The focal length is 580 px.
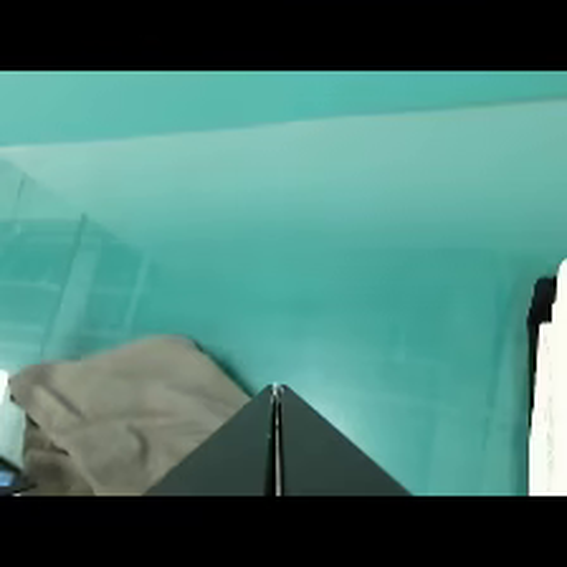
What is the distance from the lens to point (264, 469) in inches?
5.17

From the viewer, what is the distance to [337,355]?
1.840ft

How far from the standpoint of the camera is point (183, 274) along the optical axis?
664 millimetres

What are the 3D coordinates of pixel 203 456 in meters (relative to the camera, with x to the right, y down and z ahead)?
(-0.009, 0.029, 0.119)

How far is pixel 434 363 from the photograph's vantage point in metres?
0.52

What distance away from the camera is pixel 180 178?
71.4 centimetres

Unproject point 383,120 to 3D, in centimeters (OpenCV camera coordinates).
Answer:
(14.7, -20.9, 62.2)

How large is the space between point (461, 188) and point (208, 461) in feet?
1.70

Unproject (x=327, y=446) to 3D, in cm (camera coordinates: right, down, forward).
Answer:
(1.7, 2.8, 12.3)

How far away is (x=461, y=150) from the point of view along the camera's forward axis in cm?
57.4

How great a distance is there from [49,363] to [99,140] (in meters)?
0.32

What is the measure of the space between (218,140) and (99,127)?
0.620 ft

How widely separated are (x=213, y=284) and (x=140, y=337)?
10.5 centimetres

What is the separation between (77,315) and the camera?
2.324 ft

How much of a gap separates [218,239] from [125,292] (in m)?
0.13

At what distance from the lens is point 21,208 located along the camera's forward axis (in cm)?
81.5

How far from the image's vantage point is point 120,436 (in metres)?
0.60

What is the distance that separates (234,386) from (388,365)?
15.1 cm

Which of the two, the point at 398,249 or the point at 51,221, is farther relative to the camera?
the point at 51,221
